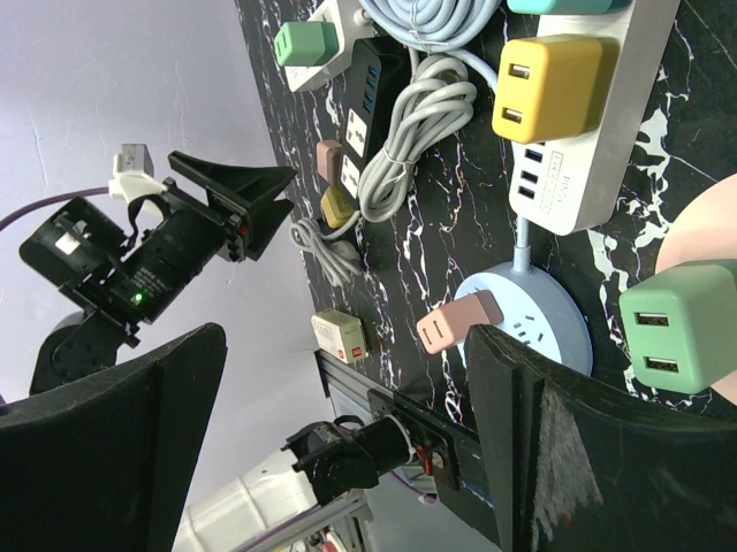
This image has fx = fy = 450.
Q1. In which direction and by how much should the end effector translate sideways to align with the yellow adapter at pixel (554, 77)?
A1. 8.4 centimetres right

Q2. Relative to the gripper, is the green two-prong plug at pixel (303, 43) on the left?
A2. Yes

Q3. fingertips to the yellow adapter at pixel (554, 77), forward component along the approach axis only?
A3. Around 9.4 centimetres

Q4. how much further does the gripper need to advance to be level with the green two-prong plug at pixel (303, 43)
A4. Around 32.1 centimetres

